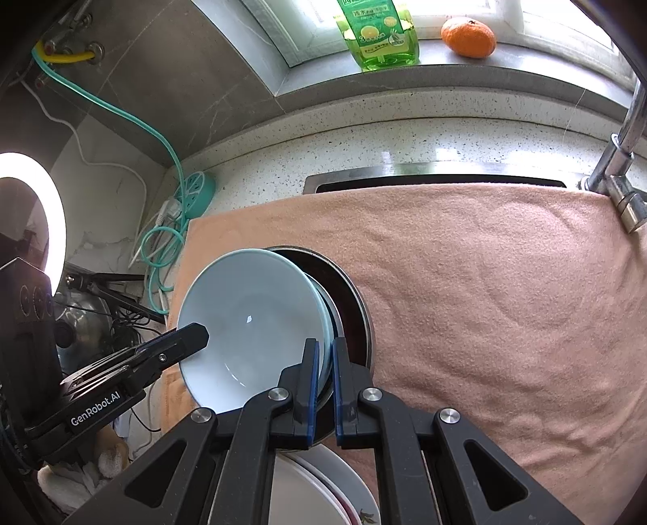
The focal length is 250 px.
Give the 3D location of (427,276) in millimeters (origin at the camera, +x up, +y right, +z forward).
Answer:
(4, 85, 197)

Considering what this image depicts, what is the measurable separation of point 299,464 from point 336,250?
192 millimetres

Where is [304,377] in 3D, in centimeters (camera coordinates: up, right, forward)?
(-3.6, -0.8, 8.8)

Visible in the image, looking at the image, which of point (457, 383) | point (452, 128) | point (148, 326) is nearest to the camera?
point (457, 383)

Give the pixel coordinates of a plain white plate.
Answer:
[299,484]

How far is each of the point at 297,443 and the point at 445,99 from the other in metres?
0.384

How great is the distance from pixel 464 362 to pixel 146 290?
53.8 cm

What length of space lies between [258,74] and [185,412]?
481 mm

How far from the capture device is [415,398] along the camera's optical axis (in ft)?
0.567

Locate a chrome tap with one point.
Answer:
(622, 161)

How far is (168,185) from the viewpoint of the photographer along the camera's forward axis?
0.483 m

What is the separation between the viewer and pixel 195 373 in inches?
5.81

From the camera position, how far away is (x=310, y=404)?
0.076 meters

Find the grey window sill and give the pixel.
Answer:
(445, 80)

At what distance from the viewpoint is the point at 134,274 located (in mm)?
419

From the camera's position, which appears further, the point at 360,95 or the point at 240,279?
the point at 360,95

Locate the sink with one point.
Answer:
(436, 179)

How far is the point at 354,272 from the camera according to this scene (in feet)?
0.734

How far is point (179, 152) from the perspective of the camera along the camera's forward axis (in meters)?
0.423

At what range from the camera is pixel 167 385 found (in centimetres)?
28.4

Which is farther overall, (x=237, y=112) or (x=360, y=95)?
(x=237, y=112)
